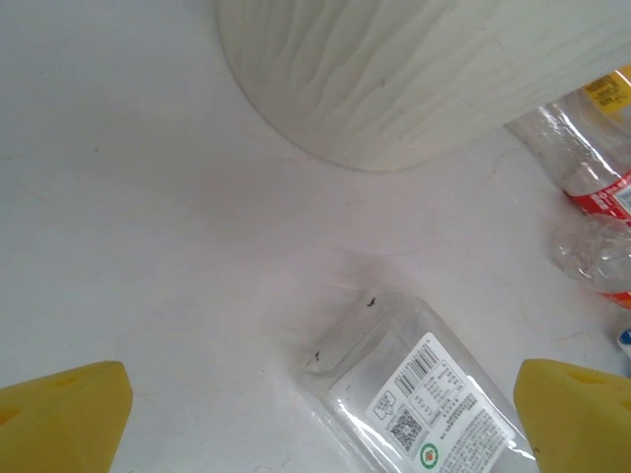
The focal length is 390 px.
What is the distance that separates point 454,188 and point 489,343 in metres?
0.12

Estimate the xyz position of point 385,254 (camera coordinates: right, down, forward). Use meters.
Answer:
(0.050, 0.013, 0.280)

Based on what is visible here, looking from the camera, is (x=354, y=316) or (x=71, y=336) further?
(x=354, y=316)

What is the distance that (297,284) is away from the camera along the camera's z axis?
0.25 meters

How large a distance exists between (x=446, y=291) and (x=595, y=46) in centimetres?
19.2

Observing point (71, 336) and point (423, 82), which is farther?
point (71, 336)

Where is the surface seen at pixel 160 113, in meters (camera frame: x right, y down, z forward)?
(-0.099, -0.078, 0.245)

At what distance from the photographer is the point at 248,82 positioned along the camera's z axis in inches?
9.86

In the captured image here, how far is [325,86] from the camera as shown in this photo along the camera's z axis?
198mm

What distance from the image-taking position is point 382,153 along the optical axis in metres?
0.25

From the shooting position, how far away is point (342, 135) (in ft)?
0.77

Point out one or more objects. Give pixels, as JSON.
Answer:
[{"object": "flat clear bottle", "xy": [424, 404]}]

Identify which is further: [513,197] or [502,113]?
[513,197]

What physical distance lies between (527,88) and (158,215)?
0.670 feet

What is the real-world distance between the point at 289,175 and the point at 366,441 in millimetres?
169

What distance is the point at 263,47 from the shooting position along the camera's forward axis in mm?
210

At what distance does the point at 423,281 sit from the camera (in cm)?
28.6

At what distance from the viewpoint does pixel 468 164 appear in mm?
322
